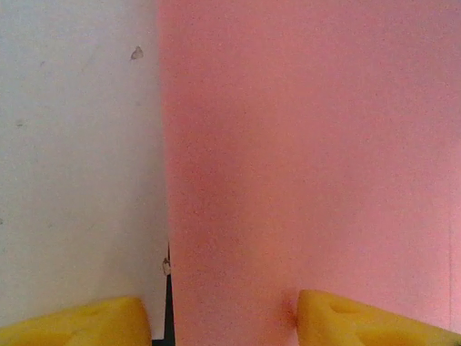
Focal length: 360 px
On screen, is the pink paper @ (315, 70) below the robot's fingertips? no
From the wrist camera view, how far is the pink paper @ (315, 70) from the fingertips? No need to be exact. roughly 6 centimeters
